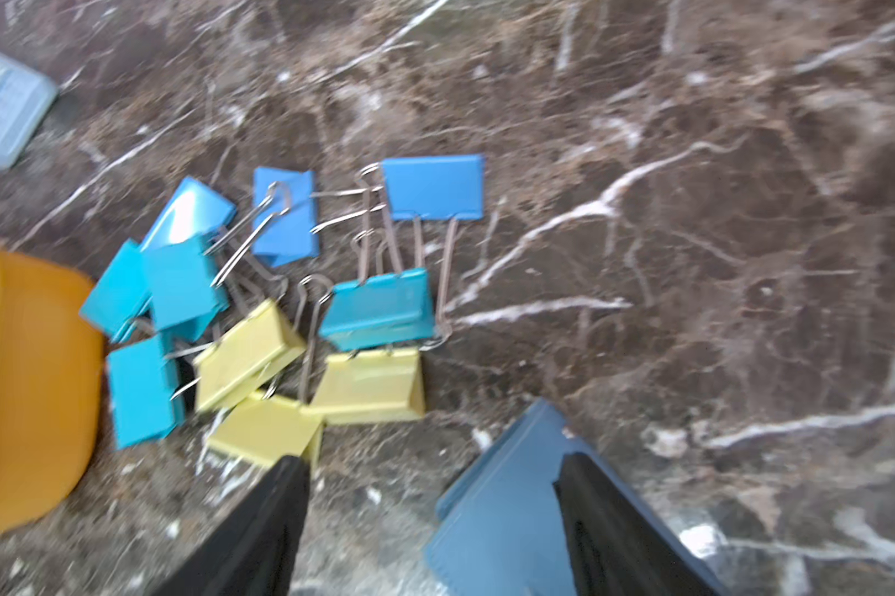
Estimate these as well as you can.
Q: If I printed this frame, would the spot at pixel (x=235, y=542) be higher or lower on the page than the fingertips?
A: lower
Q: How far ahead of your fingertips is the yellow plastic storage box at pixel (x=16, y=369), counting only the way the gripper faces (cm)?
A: 8.7 centimetres
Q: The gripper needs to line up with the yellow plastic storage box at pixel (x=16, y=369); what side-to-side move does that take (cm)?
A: 21.6 centimetres to the left
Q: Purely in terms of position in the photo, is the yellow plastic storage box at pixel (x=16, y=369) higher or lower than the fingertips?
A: higher
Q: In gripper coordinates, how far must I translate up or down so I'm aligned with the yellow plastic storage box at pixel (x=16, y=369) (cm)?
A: 4.4 centimetres down
